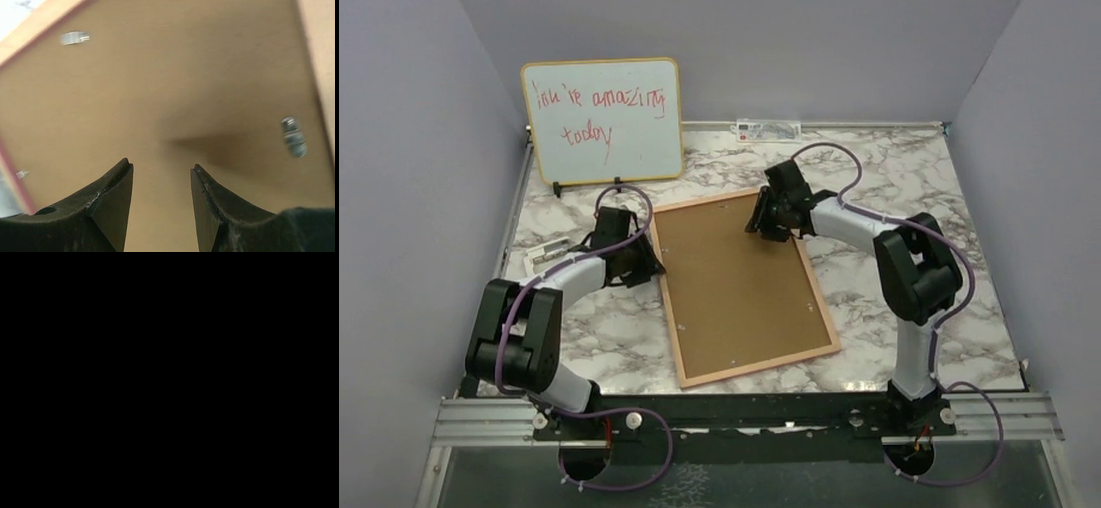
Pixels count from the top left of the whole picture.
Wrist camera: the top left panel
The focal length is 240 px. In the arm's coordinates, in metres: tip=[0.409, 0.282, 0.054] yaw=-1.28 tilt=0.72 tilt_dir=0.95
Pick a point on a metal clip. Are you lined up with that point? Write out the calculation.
Metal clip: pixel (294, 137)
Spot straight below the gripper: (182, 152)
Error right in the picture ≈ 0.072 m
Error up in the picture ≈ 0.021 m
Picture right, in the arm's axes = (cos(yaw), sin(yaw)) = (cos(-1.28), sin(-1.28)) = (0.287, -0.958)
Picture up, in the arm's axes = (-sin(yaw), cos(yaw)) = (0.958, 0.287)
Move = error right * picture right + error up * picture up = 0.072 * (0.287, -0.958) + 0.021 * (0.958, 0.287) = (0.041, -0.063) m
Goal = tip + move = (0.409, 0.282) + (0.041, -0.063) = (0.450, 0.219) m
Distance to move = sqrt(0.041^2 + (-0.063)^2) = 0.075 m
Lined up (within 0.02 m)? 0.075 >= 0.02, so no
